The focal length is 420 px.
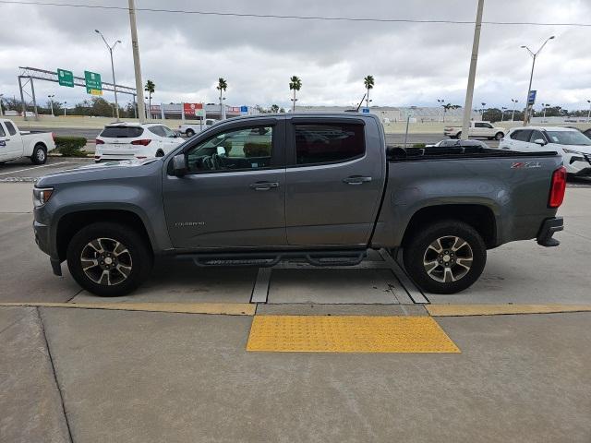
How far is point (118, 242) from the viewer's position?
13.9ft

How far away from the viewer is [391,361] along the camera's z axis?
124 inches

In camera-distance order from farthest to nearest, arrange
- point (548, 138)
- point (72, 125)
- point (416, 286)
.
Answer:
point (72, 125)
point (548, 138)
point (416, 286)

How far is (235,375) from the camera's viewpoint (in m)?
2.98

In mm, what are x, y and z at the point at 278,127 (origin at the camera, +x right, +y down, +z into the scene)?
(-173, -948, 4270)

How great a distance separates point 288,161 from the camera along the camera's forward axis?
4.22 m

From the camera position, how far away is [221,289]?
4648 millimetres

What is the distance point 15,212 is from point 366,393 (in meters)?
8.26

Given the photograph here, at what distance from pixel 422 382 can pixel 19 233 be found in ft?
21.9

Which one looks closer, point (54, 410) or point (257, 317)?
point (54, 410)

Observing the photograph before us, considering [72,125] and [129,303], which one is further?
[72,125]

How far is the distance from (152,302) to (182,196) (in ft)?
3.69

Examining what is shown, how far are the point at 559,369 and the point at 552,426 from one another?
73 cm

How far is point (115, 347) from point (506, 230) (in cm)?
381

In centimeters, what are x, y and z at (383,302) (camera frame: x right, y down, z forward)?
(90, 82, 429)

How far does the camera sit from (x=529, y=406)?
2.65 m

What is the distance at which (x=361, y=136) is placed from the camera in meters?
4.29

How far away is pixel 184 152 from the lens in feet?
13.9

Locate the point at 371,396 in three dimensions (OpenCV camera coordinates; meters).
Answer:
(0.50, 1.14, 2.75)

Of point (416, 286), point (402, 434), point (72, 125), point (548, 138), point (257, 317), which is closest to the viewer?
point (402, 434)

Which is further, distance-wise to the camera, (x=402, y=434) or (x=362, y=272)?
(x=362, y=272)

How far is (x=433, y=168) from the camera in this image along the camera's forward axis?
4.20 m

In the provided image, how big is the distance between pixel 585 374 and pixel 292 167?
115 inches
